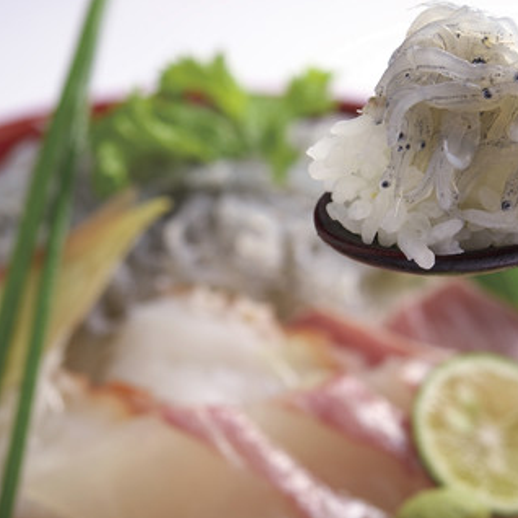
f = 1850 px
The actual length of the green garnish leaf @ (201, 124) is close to 59 millimeters.
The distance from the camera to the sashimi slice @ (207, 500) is 358 millimeters.
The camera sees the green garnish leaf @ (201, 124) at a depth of 448 millimeters.
